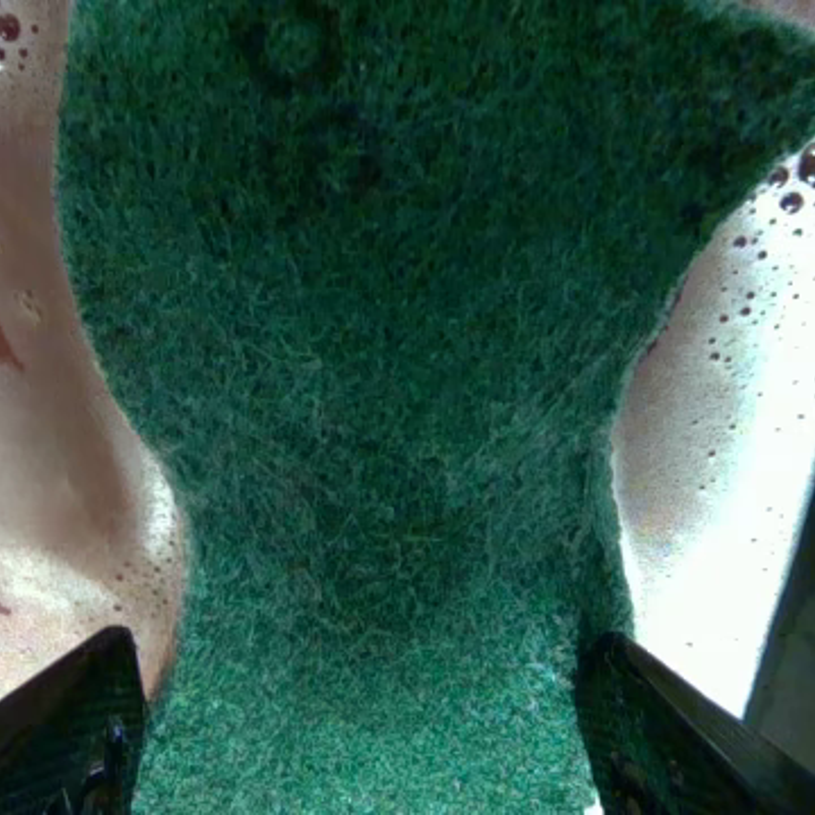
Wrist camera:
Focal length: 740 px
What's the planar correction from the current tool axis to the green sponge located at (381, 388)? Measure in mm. 3 to the right, 38 up
